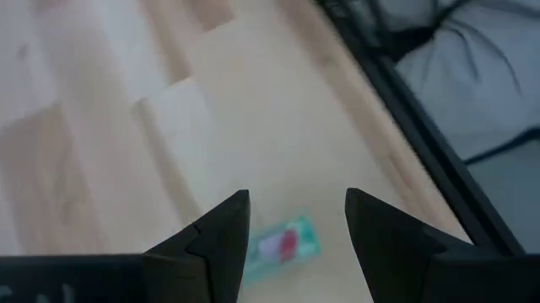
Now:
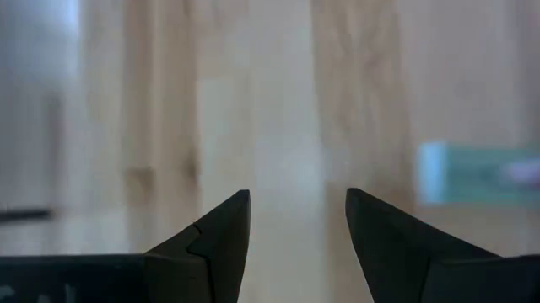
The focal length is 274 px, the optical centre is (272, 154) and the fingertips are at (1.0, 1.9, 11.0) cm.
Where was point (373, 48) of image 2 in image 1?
[66, 192]
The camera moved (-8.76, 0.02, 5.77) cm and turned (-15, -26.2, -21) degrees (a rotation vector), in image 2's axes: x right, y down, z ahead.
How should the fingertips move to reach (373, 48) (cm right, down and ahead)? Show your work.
Match in image 1: (66, 192)
Lens distortion: small
With the camera's turn undone = (66, 192) rotated by (15, 26.2, 21) degrees = (228, 76)
Parallax in x = 228 − 373 = -145 px
Pixels from centre = 228 − 272 = -44 px
Depth = (focal length × move right − pixels from centre × move ahead) / parallax = (274 × (-8.76) − (-44) × 5.77) / (-145) = (-2400.24 − (-253.88)) / (-145) = -2146.36 / (-145) = 14.8 cm
Right of the camera = (x − centre x) × depth / focal length = (373 − 272) × 14.8 / 274 = 5.5 cm
Down from the camera = (y − centre y) × depth / focal length = (48 − 154) × 14.8 / 274 = -5.7 cm
From the fingertips = (right, down, depth) − fingertips = (5.5, -5.7, 14.8) − (1.0, 1.9, 11.0) = (4.5, -7.6, 3.8) cm
Between the fingers? no
